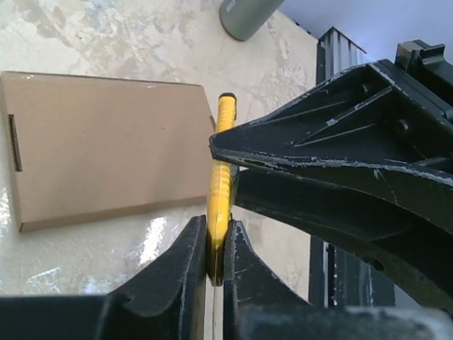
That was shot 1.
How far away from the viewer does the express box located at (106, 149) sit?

325 millimeters

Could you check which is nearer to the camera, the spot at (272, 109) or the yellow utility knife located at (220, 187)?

The yellow utility knife located at (220, 187)

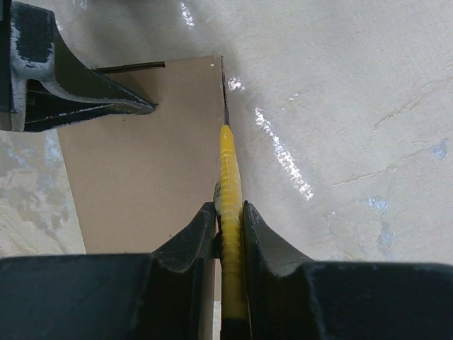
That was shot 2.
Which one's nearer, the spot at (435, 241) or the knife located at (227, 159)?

The knife located at (227, 159)

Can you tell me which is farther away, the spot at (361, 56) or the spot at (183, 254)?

The spot at (361, 56)

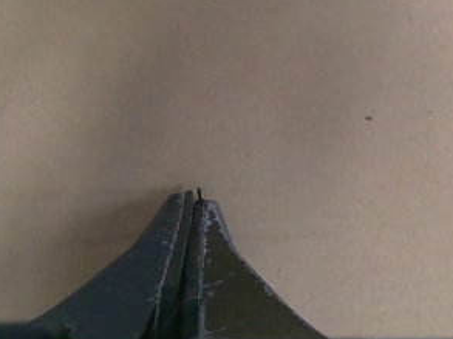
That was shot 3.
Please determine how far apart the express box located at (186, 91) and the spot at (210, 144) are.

15 millimeters

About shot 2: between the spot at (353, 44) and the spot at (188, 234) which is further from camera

The spot at (353, 44)

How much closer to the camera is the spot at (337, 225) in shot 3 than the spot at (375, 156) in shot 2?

81 millimeters

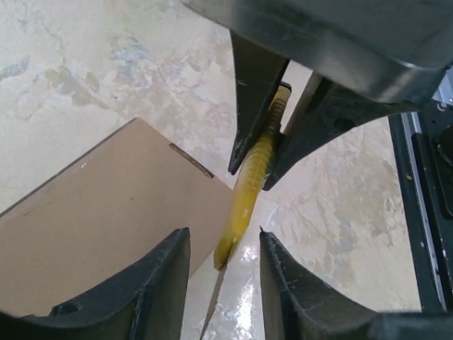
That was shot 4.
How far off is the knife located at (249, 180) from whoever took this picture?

151 millimeters

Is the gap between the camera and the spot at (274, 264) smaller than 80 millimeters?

No

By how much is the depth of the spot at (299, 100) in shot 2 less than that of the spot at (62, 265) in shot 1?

69 millimeters

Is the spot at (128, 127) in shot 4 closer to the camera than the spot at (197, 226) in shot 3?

No

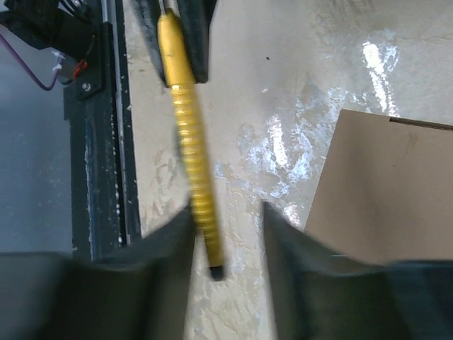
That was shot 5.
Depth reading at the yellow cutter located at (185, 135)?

112 millimeters

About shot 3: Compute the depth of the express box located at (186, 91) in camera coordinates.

155 millimeters

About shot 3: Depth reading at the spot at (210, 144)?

156 millimeters

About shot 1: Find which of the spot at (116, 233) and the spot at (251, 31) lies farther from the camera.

The spot at (251, 31)

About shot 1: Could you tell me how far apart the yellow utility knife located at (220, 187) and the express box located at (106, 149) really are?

204 millimeters

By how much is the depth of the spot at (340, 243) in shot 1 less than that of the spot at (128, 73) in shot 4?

250 millimeters

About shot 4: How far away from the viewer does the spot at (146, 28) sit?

455 millimeters

